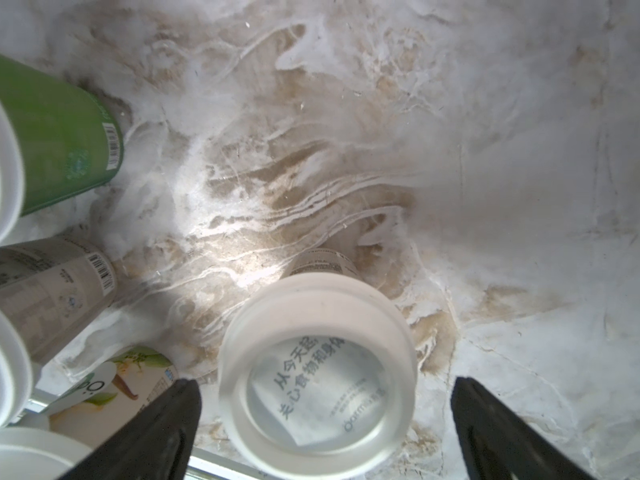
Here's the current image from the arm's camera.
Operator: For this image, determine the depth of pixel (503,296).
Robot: Roughly 16.2 cm.
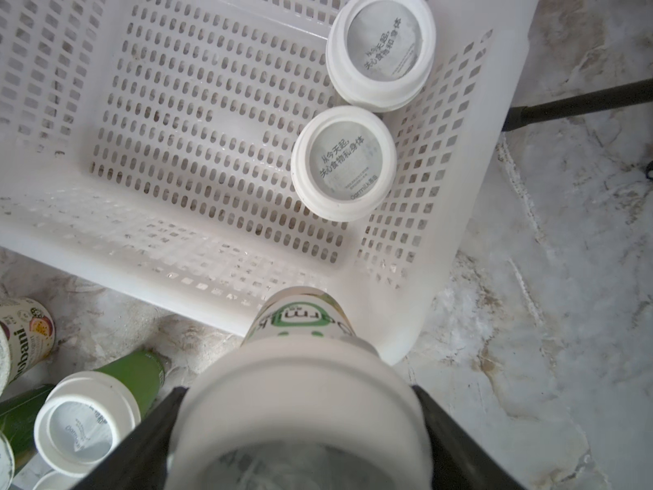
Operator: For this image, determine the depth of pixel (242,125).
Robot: Roughly 25.0 cm.
